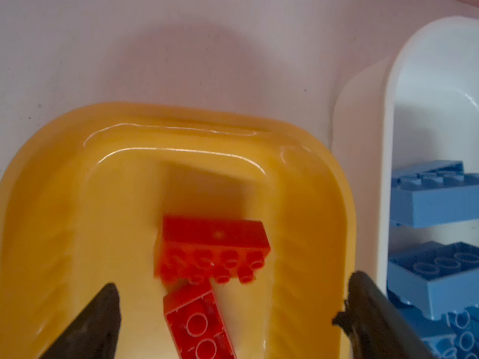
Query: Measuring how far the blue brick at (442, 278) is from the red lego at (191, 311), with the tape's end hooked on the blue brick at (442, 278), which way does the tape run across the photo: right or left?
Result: Left.
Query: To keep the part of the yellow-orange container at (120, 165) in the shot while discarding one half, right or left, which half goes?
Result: Right.
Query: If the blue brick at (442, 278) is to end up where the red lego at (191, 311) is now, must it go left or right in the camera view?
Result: Left.
